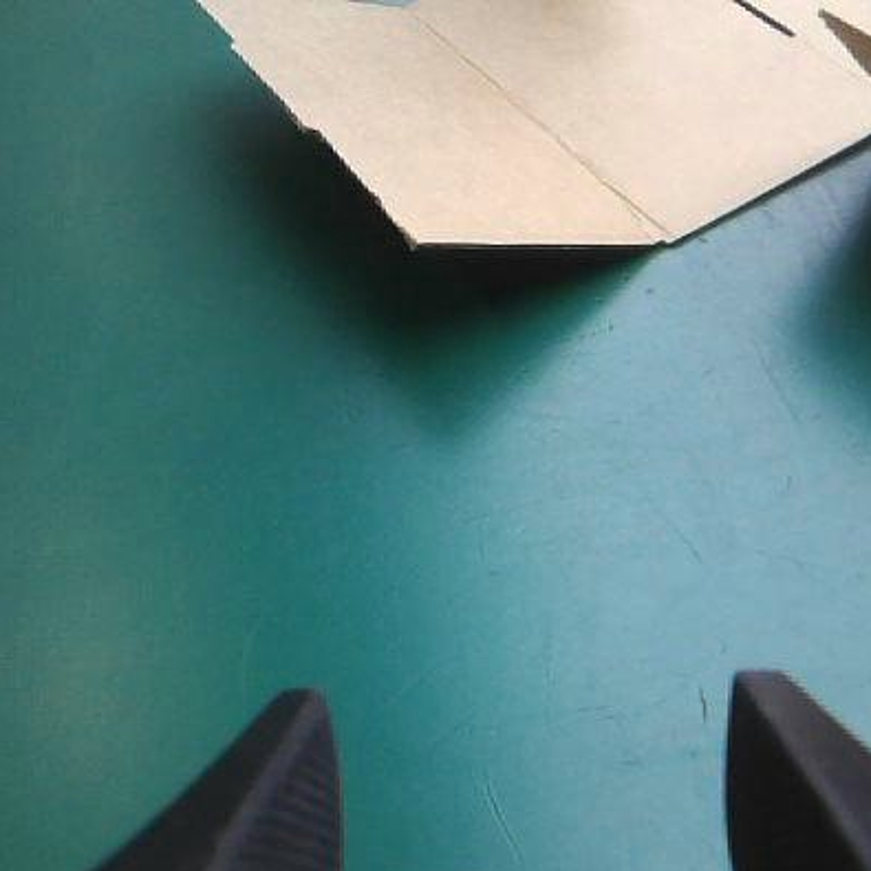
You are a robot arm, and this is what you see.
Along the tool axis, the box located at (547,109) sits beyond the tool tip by 0.32 m.
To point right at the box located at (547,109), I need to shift 0.01 m right and 0.06 m up.
